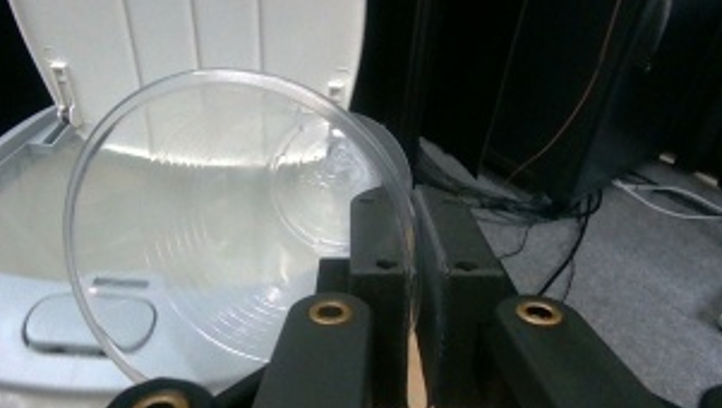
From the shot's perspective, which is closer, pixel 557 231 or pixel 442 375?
pixel 442 375

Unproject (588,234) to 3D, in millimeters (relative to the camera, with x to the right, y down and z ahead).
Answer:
(708, 94, 1630)

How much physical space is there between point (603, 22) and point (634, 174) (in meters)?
0.874

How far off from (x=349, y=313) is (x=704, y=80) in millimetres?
2106

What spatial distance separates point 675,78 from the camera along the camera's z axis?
5.334 ft

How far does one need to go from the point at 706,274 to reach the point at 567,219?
406 millimetres

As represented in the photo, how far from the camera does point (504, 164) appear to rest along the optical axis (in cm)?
166.3

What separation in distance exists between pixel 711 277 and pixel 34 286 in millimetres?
1744

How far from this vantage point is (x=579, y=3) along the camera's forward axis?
4.122 ft

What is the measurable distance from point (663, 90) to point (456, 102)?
63.8 centimetres

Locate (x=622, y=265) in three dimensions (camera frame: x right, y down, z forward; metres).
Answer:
(0.759, 0.178, 1.522)

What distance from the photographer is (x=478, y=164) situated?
5.493ft

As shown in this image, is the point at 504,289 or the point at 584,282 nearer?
the point at 504,289

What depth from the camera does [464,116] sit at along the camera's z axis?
161.6 centimetres

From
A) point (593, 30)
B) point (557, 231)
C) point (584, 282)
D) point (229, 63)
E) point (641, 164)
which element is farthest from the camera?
point (641, 164)

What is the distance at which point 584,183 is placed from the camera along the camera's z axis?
5.217 feet

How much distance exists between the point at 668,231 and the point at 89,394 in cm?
184.2

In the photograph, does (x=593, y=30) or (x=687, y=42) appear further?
(x=687, y=42)

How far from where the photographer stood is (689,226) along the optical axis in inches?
66.77

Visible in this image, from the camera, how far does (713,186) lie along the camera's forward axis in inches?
73.84

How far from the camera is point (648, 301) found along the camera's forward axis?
1408mm

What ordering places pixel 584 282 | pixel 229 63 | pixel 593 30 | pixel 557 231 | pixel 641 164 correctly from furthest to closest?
pixel 641 164 → pixel 557 231 → pixel 584 282 → pixel 593 30 → pixel 229 63

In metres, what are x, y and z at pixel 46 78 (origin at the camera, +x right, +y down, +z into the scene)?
(-0.164, -0.066, 0.268)
